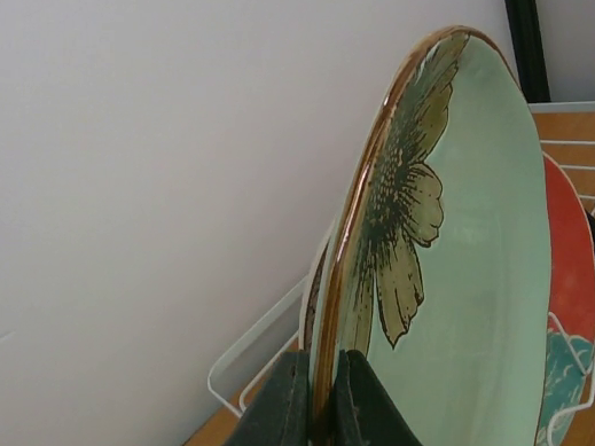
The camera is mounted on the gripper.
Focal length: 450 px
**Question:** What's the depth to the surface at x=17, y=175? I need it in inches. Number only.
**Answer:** 13.1

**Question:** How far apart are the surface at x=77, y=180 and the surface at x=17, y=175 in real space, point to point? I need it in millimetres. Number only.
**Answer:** 40

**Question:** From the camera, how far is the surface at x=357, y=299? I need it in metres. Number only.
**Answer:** 0.117

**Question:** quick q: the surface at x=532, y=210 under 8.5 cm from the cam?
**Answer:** no

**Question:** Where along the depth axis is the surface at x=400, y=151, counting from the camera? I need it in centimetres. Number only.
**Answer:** 13.2

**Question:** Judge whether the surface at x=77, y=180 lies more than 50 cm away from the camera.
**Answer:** no

